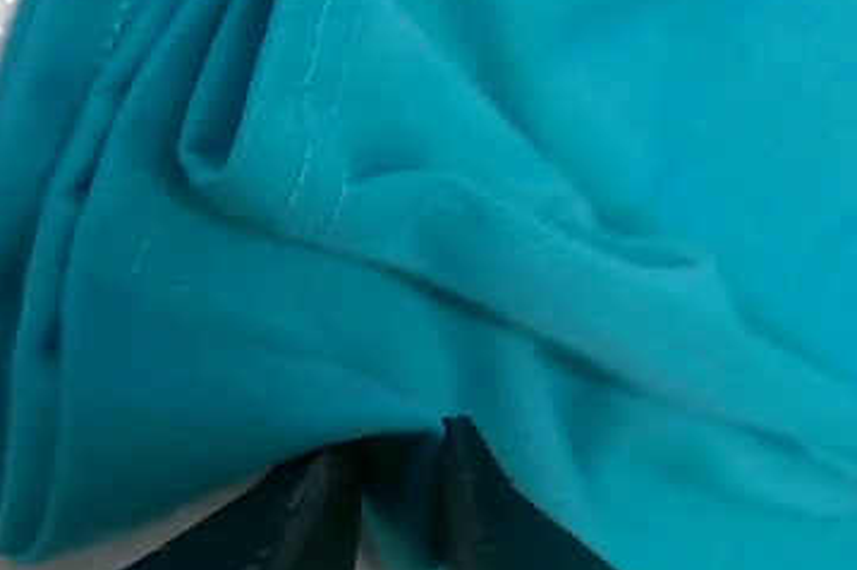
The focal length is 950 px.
gripper advance to level with the teal cloth near (702, 113) (millimetres): 69
the teal cloth near (702, 113) left-right relation to gripper: right
